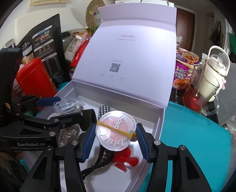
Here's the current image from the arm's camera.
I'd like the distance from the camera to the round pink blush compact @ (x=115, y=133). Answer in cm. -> ~10.7 centimeters.
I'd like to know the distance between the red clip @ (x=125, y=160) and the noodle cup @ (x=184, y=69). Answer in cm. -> ~25.6 centimeters.
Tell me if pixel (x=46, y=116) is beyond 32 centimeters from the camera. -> No.
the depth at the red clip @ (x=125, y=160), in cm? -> ~11.3 centimeters.
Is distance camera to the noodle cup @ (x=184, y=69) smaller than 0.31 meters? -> Yes.
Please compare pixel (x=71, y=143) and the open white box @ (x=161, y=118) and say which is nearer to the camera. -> Pixel (x=71, y=143).
